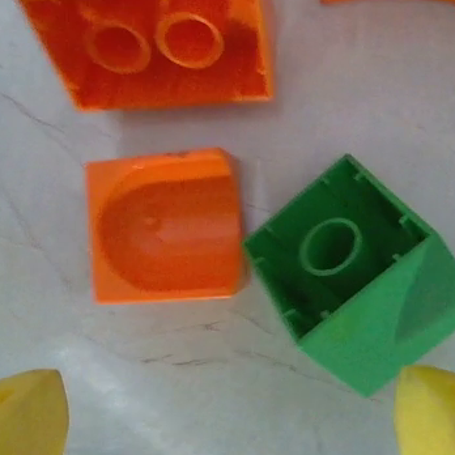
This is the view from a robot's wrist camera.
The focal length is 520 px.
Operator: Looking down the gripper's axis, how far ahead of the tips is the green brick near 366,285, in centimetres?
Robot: 0.6 centimetres
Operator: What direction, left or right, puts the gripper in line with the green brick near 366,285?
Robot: right
